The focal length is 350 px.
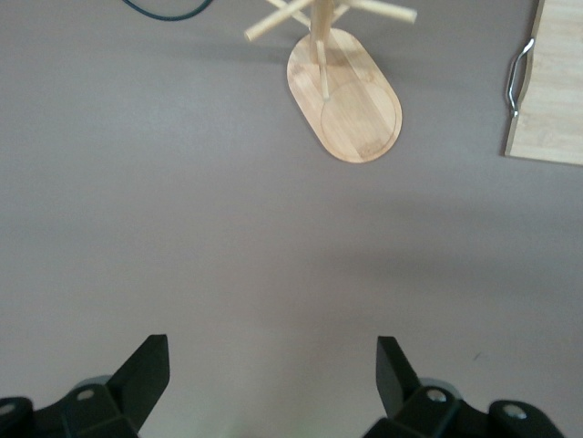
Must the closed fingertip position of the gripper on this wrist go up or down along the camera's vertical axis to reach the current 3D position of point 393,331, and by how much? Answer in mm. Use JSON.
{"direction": "down", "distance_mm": 133}

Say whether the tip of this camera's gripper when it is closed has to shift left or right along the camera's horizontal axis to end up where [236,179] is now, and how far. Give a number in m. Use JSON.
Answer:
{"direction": "left", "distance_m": 0.087}

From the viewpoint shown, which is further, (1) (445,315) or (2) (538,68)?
(1) (445,315)

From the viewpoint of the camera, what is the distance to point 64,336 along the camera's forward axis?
2.126 ft

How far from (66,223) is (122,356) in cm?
26.3

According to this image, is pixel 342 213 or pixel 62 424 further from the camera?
pixel 342 213

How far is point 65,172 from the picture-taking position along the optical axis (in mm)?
594

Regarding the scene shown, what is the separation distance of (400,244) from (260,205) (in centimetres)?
24.7

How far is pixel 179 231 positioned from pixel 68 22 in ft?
1.215

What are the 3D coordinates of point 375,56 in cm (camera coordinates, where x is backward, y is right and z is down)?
(-55.2, 12.8, -26.2)

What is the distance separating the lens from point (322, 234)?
0.605 metres

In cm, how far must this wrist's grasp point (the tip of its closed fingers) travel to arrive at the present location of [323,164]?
45.3

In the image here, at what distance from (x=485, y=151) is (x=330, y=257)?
310mm

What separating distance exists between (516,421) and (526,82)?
1.991 ft

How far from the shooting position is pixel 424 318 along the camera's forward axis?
2.063 ft

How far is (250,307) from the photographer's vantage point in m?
0.631

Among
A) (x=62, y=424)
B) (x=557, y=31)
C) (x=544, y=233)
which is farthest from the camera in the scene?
(x=544, y=233)

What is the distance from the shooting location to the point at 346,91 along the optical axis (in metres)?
0.554

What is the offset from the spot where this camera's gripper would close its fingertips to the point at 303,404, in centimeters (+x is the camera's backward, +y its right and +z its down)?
(-50.1, 2.8, 28.1)

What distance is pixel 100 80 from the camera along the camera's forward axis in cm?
56.6

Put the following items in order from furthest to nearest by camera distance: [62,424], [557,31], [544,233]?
1. [544,233]
2. [557,31]
3. [62,424]

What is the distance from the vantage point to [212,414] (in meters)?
0.673

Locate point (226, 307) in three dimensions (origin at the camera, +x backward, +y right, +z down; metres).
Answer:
(-0.632, -0.122, 0.150)

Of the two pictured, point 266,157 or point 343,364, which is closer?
point 266,157

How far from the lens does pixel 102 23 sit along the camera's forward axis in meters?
0.551

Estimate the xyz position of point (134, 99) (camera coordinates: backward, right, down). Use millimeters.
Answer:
(-571, -261, -200)

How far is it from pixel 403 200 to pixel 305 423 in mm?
459
